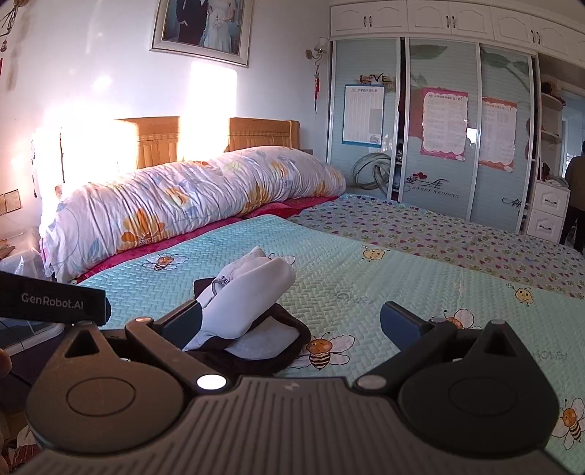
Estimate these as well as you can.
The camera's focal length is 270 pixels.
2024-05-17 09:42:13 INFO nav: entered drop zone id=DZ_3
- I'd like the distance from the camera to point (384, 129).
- approx. 2.15 m
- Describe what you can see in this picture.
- Your black gripper fingers are in front of a bed with a bee-patterned cover, with a bundle of white and dark cloth on it, a long floral bedding roll by the wooden headboard, and a wardrobe with sliding doors behind.
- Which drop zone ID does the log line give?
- DZ_3
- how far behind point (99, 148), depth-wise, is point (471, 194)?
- approx. 0.97 m
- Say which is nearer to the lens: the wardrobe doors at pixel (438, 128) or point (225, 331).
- point (225, 331)
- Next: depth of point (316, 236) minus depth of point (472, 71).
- approx. -0.48 m
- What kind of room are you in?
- A bedroom
